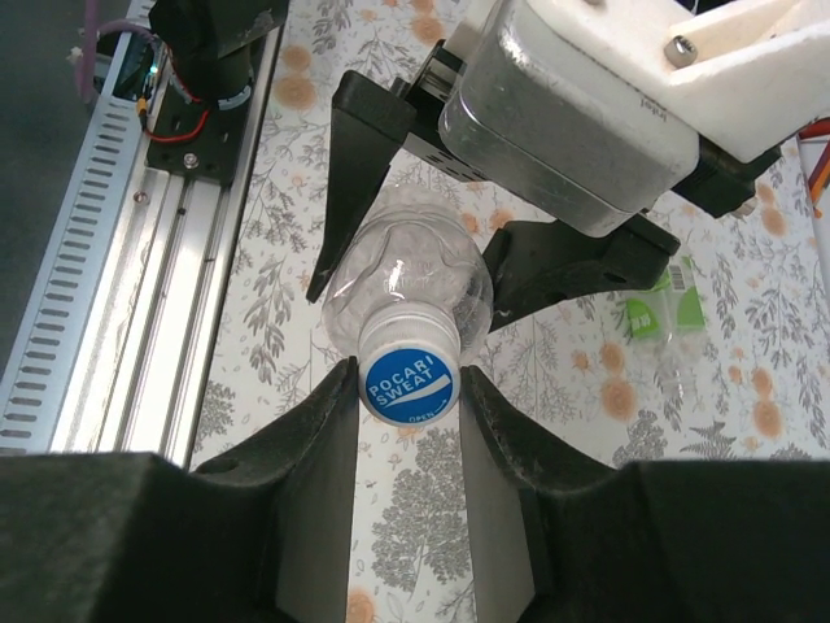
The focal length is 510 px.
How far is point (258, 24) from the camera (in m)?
0.372
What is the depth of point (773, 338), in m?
0.594
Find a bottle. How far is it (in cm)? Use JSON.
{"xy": [407, 305], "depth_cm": 15.5}
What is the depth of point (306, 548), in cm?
6.0
